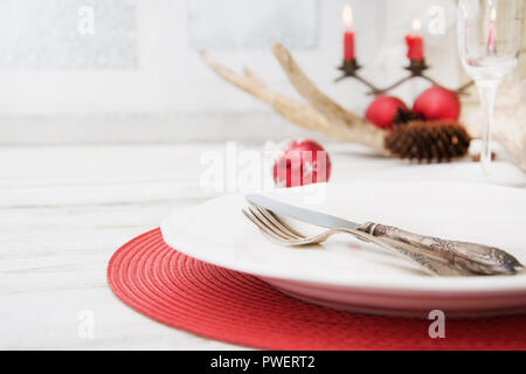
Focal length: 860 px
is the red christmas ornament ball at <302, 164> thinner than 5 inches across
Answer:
Yes.
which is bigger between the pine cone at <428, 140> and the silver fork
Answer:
The silver fork.
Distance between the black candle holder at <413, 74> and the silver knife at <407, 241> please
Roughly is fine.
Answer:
24 inches.
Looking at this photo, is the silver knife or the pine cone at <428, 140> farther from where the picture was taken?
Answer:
The pine cone.
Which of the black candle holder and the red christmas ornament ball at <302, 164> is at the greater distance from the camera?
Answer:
The black candle holder.
